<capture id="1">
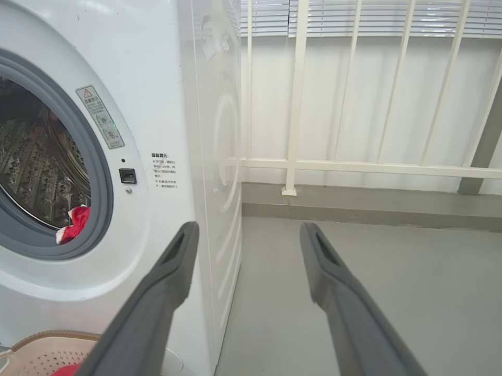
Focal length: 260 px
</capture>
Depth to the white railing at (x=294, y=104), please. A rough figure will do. approx. 1.2 meters
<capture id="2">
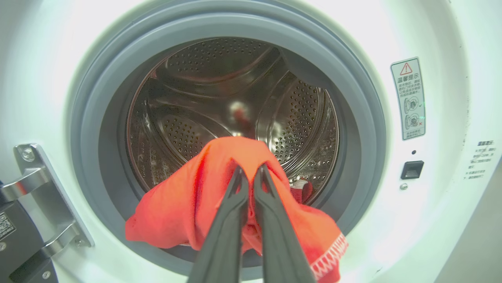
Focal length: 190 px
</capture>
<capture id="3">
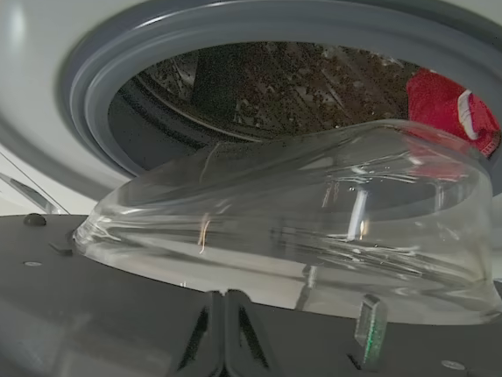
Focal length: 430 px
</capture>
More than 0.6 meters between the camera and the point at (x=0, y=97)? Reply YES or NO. NO
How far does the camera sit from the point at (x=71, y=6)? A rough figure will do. approx. 0.2 meters
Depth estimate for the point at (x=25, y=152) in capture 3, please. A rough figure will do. approx. 0.3 meters
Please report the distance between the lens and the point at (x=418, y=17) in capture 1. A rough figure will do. approx. 1.1 meters
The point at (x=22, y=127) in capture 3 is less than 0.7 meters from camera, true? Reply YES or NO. YES
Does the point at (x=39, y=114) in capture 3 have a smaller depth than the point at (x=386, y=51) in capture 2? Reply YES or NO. NO
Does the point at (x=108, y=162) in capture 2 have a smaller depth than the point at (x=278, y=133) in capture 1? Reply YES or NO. YES
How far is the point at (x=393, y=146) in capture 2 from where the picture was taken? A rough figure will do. approx. 0.2 meters
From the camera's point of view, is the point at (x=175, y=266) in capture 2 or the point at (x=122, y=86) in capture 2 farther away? the point at (x=175, y=266) in capture 2
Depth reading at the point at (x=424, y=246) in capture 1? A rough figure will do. approx. 1.0 meters
